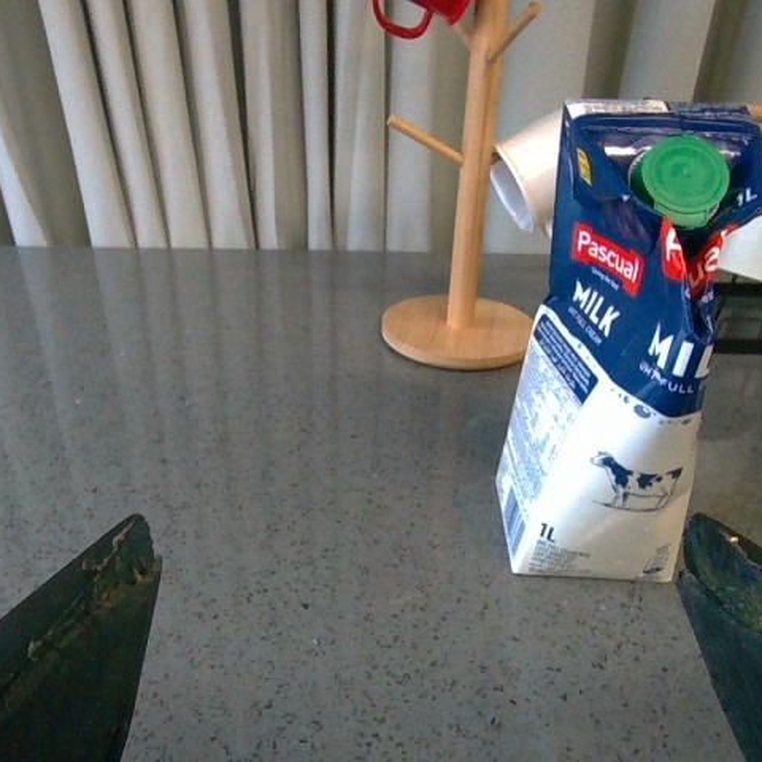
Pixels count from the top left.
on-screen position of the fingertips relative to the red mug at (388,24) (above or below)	below
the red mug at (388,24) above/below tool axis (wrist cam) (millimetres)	up 71
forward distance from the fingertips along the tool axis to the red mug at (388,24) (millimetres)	403
